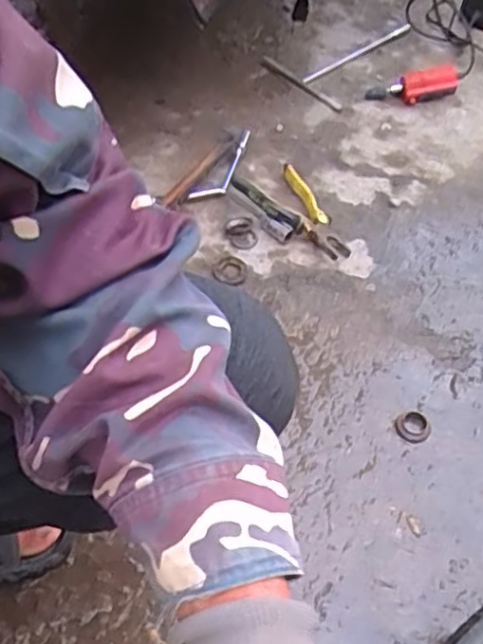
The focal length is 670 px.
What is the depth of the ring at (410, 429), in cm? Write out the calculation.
Edges: (393, 427), (431, 427)
True size across the view ≈ 4.4 cm
Apparent size = 431 - 393 = 38 px
Distance = focal length * true size / apparent size = 670 * 4.4 / 38 = 77.6 cm
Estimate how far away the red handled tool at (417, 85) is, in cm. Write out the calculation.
Edges: (364, 98), (459, 77)
True size across the view ≈ 16.0 cm
Apparent size = sqrt((459 - 364)^2 + (98 - 77)^2) = 97 px
Distance = focal length * true size / apparent size = 670 * 16.0 / 97 = 110.5 cm
